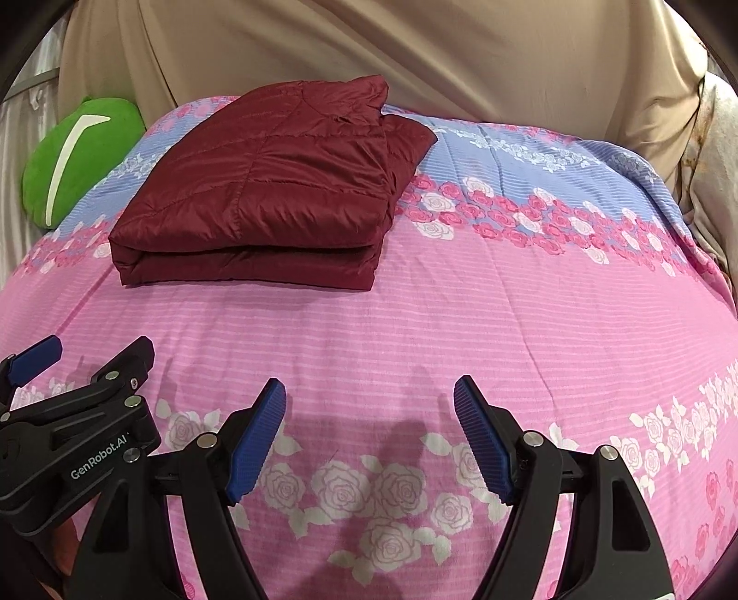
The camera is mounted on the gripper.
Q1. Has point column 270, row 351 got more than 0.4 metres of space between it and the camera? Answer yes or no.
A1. no

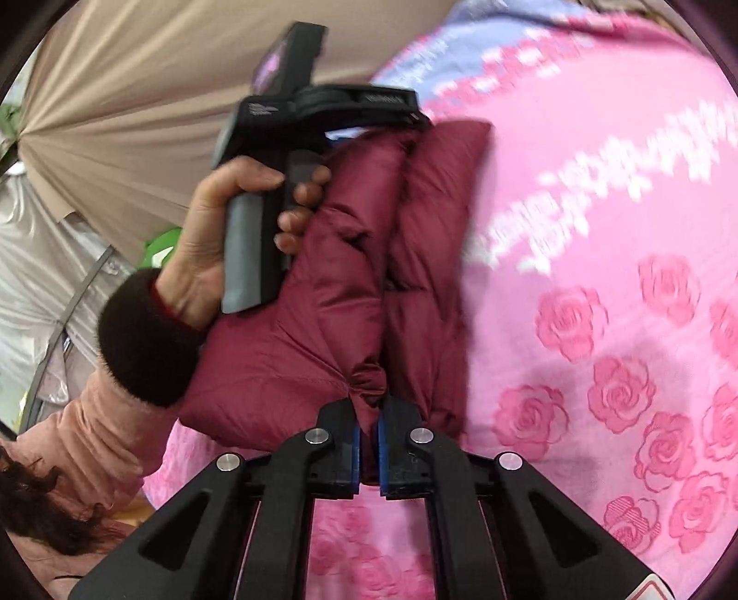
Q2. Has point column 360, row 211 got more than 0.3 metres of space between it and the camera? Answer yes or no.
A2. no

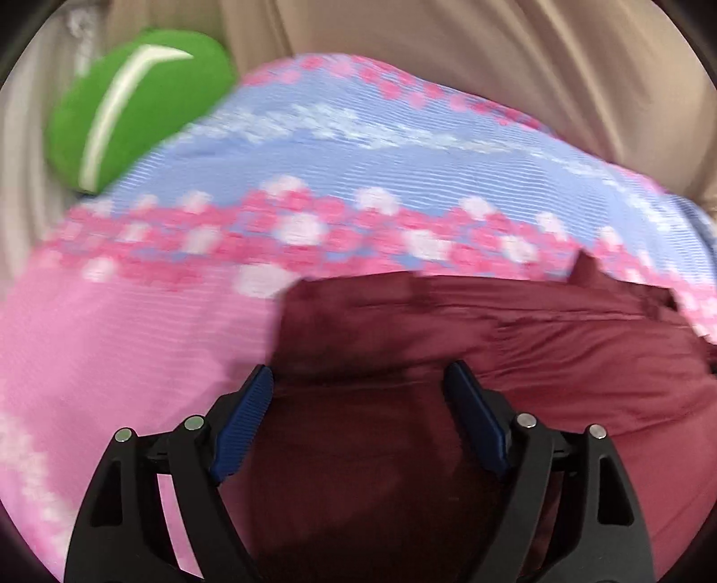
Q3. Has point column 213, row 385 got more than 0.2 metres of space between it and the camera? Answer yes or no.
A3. no

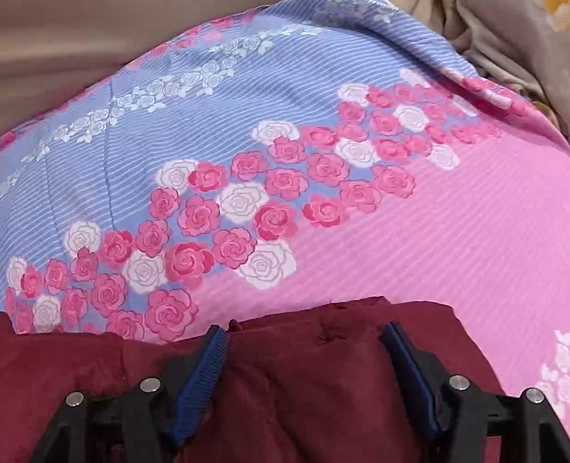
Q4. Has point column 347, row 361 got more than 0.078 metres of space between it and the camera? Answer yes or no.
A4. yes

